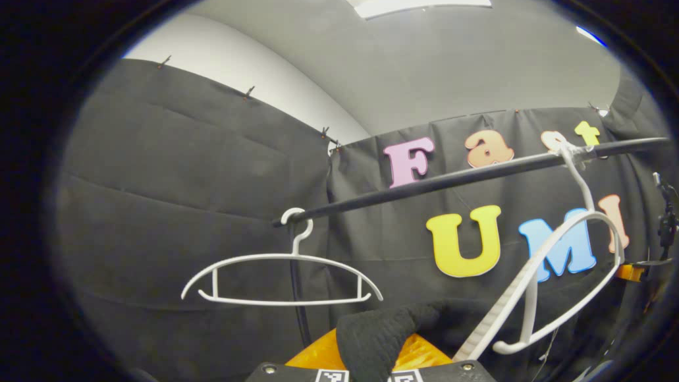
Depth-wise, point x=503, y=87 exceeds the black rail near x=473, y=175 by 1.469 m.
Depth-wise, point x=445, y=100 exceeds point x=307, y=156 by 0.987 m.
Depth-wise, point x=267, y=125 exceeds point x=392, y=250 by 0.220 m.
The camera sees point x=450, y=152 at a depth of 0.970 m.
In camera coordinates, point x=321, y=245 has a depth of 0.996 m.
